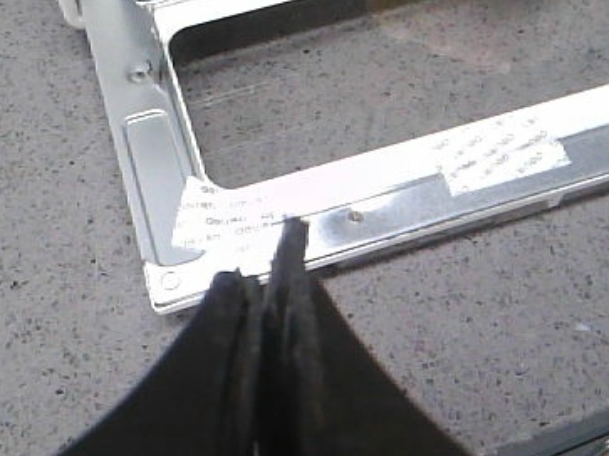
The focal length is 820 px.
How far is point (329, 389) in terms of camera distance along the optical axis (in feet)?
0.283

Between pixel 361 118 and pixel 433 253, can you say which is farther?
pixel 361 118

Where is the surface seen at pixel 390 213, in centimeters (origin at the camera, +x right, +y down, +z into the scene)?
(3.3, -0.6, 32.0)

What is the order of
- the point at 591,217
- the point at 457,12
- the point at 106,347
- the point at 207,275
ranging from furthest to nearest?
the point at 457,12, the point at 591,217, the point at 106,347, the point at 207,275

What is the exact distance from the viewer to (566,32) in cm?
40.1

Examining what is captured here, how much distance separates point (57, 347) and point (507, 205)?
186 mm

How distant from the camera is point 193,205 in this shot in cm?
31.9

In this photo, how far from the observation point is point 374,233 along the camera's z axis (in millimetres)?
316

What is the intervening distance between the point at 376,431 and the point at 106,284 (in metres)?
0.281

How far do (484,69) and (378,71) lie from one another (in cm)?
5.0

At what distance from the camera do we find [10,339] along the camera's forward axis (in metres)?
0.335

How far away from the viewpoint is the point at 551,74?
390mm

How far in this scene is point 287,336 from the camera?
0.343 ft

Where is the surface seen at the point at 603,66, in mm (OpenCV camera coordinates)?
(141, -77, 391)

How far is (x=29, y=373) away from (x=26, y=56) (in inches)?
6.46

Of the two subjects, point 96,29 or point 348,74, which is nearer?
point 96,29

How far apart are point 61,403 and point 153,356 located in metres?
0.038

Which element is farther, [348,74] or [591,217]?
[348,74]

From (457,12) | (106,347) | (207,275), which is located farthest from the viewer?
(457,12)

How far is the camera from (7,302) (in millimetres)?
342

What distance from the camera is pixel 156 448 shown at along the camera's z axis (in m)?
0.074

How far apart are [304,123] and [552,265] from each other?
0.410ft

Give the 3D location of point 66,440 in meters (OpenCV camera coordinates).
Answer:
(-0.089, 0.079, 0.317)
